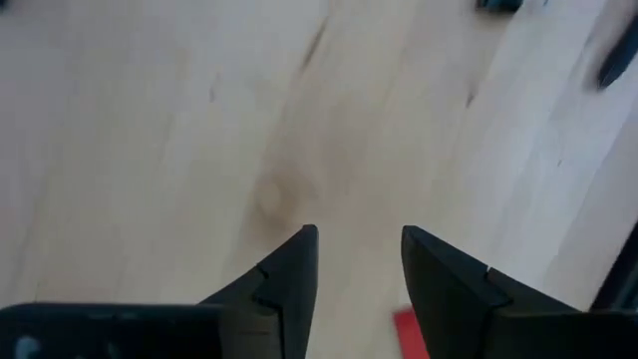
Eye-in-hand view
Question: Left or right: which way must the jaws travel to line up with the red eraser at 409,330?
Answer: right

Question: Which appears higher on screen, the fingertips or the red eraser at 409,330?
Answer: the fingertips

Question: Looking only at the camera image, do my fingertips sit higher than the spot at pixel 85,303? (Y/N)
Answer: Y

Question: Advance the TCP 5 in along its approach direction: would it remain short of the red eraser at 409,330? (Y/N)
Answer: N

